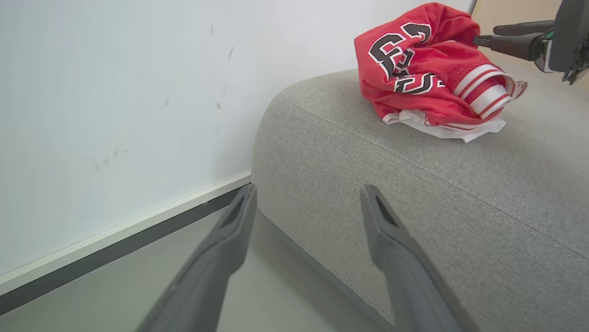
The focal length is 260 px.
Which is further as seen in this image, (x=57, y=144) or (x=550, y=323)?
(x=57, y=144)

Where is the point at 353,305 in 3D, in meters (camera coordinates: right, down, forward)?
(0.109, 0.258, 0.450)

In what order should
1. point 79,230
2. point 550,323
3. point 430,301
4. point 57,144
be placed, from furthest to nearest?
point 79,230 > point 57,144 > point 550,323 > point 430,301

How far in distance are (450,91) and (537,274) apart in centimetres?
20.2

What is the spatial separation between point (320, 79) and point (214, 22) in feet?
0.63

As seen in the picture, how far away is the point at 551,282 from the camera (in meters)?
0.21

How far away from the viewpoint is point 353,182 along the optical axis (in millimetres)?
321

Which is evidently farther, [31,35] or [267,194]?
[267,194]

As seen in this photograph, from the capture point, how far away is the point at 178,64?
42.2 centimetres

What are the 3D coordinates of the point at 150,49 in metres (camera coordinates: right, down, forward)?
(-0.207, -0.167, 0.386)

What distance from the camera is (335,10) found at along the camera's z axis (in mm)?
612

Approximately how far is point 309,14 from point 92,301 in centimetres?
66.9

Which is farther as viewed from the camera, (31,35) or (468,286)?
(31,35)

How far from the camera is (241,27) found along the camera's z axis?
469 mm

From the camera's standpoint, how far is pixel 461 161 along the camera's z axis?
0.28 metres

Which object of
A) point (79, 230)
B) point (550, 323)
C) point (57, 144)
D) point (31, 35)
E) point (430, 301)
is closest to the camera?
point (430, 301)

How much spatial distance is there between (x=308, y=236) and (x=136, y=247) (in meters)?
0.34

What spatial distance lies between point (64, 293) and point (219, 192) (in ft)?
1.03

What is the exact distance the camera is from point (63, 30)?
311 millimetres

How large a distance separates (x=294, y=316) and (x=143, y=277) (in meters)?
0.28

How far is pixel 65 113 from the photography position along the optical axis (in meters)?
0.34

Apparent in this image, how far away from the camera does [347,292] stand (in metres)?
0.39

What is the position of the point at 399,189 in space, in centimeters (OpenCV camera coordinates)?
(12.1, 2.6, 28.9)
